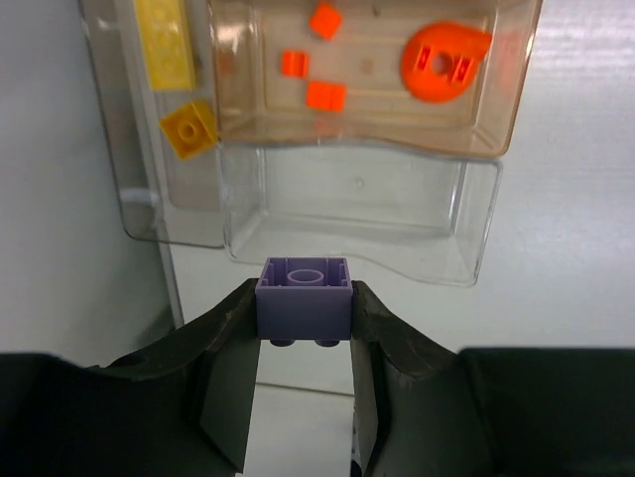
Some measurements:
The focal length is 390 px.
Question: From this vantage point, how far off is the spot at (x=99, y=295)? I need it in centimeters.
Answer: 39.1

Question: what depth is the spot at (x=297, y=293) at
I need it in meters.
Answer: 0.129

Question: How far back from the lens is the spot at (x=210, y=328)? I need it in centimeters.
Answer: 9.4

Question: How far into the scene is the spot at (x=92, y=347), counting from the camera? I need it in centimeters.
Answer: 38.8

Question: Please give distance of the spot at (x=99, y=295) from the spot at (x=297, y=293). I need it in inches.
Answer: 13.5

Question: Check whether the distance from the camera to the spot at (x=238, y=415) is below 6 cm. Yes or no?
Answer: No.

